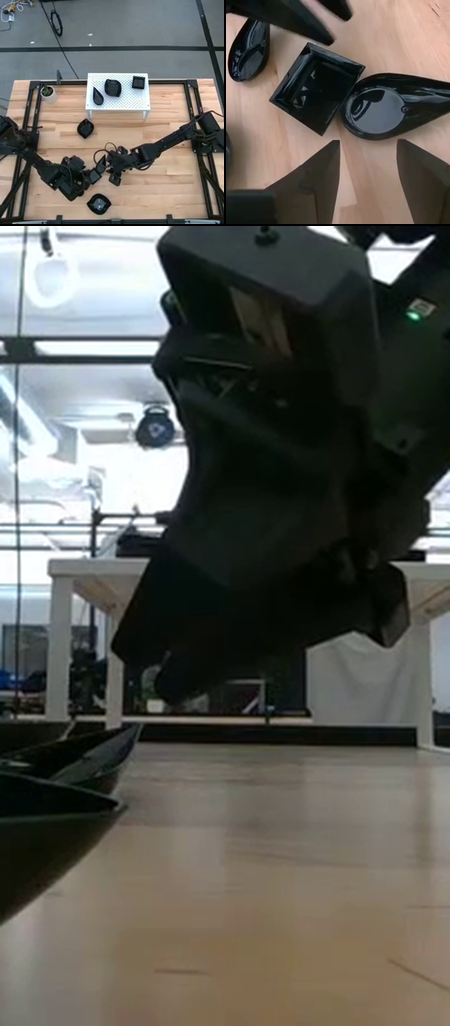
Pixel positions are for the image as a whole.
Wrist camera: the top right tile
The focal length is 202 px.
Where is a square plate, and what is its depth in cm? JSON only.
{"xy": [317, 87], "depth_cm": 16.6}
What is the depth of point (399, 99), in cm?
14.3
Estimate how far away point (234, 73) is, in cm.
20.3
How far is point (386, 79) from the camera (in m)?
0.150
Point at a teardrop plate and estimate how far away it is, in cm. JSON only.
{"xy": [403, 106], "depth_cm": 14.1}
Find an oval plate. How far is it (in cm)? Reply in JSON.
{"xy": [247, 50], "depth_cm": 20.4}
